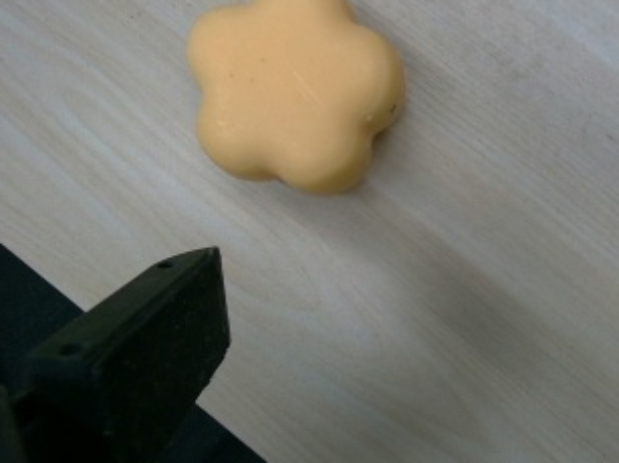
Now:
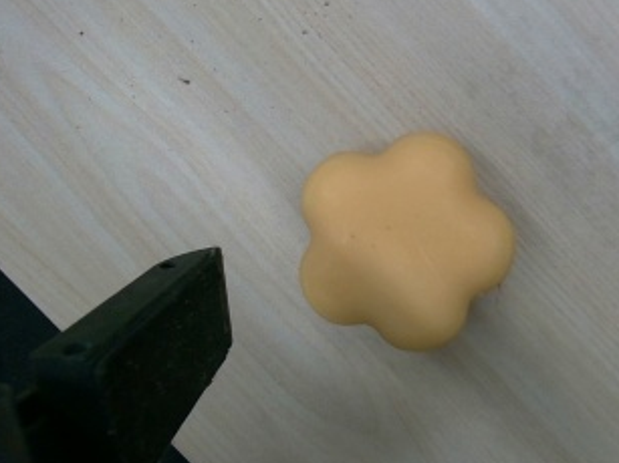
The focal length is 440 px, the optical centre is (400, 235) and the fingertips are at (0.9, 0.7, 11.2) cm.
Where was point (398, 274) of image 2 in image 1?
[279, 104]
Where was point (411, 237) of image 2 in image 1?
[286, 65]
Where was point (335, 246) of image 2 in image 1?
[218, 89]
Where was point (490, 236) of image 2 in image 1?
[362, 50]
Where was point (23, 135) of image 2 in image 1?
out of view
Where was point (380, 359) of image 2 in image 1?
[309, 230]
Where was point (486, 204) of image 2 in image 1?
[356, 25]
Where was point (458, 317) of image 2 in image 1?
[347, 139]
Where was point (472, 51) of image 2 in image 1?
out of view
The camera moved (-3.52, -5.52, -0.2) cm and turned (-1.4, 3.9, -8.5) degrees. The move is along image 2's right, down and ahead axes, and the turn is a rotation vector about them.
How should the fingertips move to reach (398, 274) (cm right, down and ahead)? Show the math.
Same point in image 1: (279, 104)
Lens distortion: small
Corrected for the turn = (279, 104) rotated by (1.4, -3.9, 8.5) degrees = (267, 70)
Disparity in y = 70 - 274 = -204 px
Pixels from centre = 70 - 235 = -165 px
Depth = (focal length · move down - pixels from centre · move ahead) / disparity = (440 · (-5.52) - (-165) · (-0.2)) / (-204) = (-2428.8 - 33) / (-204) = -2461.8 / (-204) = 12.1 cm
Right of the camera = (x - centre x) · depth / focal length = (398 - 400) · 12.1 / 440 = -0.1 cm
Down from the camera = (y - centre y) · depth / focal length = (274 - 235) · 12.1 / 440 = 1.1 cm
From the fingertips = (right, down, depth) - fingertips = (-0.1, 1.1, 12.1) - (0.9, 0.7, 11.2) = (-1.0, 0.4, 0.9) cm
If I closed now, would that point be between the fingertips? maybe
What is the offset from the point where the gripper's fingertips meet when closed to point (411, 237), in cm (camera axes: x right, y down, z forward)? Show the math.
Same point in image 1: (286, 65)
Lens distortion: small
Corrected for the turn = (286, 65) rotated by (1.4, -3.9, 8.5) degrees = (280, 32)
Disparity in y = 32 - 237 = -205 px
Pixels from centre = 32 - 235 = -203 px
Depth = (focal length · move down - pixels from centre · move ahead) / disparity = (440 · (-5.52) - (-203) · (-0.2)) / (-205) = (-2428.8 - 40.6) / (-205) = -2469.4 / (-205) = 12.0 cm
Right of the camera = (x - centre x) · depth / focal length = (411 - 400) · 12.0 / 440 = 0.3 cm
Down from the camera = (y - centre y) · depth / focal length = (237 - 235) · 12.0 / 440 = 0.1 cm
From the fingertips = (right, down, depth) - fingertips = (0.3, 0.1, 12.0) - (0.9, 0.7, 11.2) = (-0.6, -0.6, 0.8) cm
If I closed now, would that point be between the fingertips? maybe
